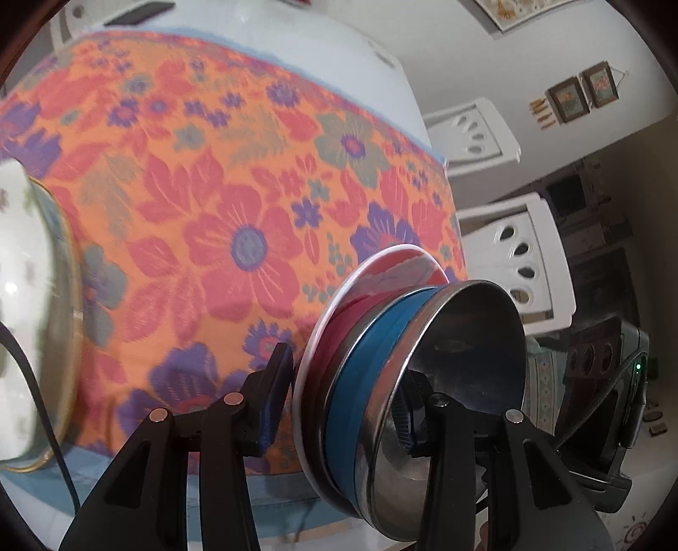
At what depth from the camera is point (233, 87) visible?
0.727ft

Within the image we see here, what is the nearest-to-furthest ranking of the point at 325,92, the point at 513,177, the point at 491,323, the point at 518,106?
the point at 491,323
the point at 325,92
the point at 518,106
the point at 513,177

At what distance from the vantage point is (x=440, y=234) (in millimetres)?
359

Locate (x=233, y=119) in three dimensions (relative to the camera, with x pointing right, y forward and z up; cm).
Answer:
(-10.5, 21.2, 16.6)

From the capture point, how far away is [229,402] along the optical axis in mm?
72

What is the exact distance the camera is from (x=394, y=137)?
380 mm

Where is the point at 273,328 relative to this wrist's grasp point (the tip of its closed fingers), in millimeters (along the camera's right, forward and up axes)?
(-46, 57, 1)

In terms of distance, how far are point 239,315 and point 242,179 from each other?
117 mm

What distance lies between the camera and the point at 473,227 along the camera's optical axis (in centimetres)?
66.9

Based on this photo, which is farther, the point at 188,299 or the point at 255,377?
the point at 188,299

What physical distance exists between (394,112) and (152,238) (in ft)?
1.66

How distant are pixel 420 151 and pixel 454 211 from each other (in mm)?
131

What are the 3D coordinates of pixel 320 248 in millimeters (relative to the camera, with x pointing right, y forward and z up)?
(-14, 232, 31)

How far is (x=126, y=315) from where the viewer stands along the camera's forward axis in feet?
0.42

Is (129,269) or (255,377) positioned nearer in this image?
(255,377)

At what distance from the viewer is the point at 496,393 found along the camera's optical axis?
122 millimetres

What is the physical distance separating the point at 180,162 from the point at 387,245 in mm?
226

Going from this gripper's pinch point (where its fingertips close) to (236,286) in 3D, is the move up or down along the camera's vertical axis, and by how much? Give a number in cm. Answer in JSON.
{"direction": "up", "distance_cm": 3.2}

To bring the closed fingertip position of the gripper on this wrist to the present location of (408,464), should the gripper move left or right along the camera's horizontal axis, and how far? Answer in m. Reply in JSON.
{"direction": "right", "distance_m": 0.043}

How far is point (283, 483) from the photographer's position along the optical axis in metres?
0.15

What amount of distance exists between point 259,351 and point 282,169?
16.7 centimetres

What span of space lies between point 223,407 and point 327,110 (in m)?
0.36

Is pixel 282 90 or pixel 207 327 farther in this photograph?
pixel 282 90

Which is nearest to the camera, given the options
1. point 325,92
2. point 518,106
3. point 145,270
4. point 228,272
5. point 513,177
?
point 145,270

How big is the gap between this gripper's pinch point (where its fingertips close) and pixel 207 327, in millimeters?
91

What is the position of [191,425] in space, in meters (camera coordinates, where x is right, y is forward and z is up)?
(-0.046, 0.064, -0.045)

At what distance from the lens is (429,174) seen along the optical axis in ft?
1.34
